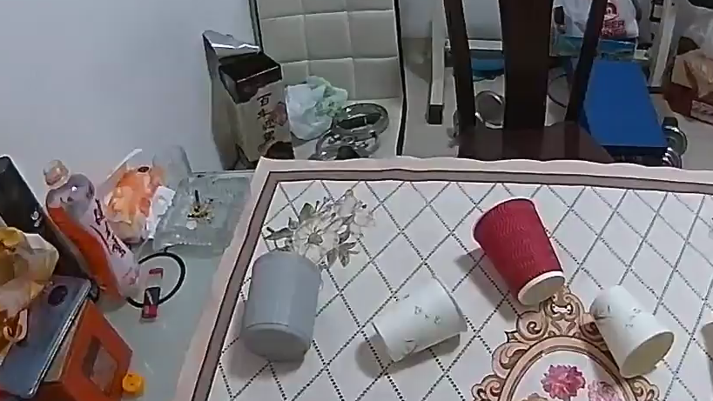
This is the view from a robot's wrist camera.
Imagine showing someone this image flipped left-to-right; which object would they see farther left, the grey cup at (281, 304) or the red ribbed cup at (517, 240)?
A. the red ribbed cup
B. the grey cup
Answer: A
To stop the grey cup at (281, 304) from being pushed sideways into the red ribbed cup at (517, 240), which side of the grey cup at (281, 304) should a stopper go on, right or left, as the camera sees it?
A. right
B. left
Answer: A
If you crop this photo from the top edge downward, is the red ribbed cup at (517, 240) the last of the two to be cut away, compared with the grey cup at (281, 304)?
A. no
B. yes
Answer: A
